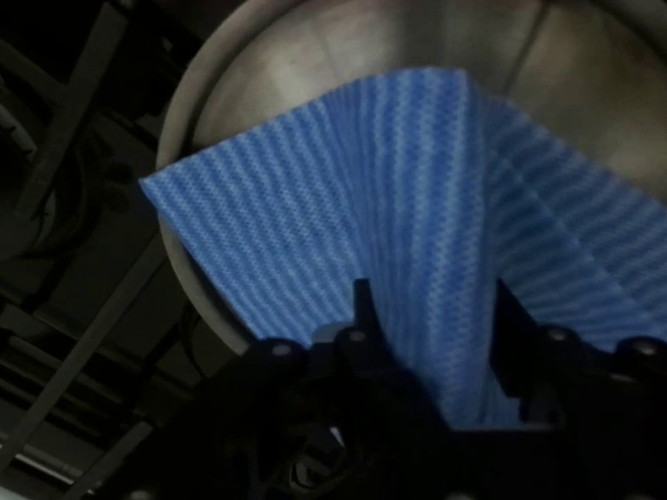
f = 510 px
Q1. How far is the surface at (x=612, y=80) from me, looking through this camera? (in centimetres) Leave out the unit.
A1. 14.4

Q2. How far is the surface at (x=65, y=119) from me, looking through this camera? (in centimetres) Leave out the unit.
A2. 17.6

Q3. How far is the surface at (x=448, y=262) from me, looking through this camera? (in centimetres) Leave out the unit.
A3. 12.2

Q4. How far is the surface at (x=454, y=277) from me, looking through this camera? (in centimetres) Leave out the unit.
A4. 12.1

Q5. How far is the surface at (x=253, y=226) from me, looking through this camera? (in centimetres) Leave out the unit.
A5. 16.9

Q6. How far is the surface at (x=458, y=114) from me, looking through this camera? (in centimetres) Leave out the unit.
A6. 11.8

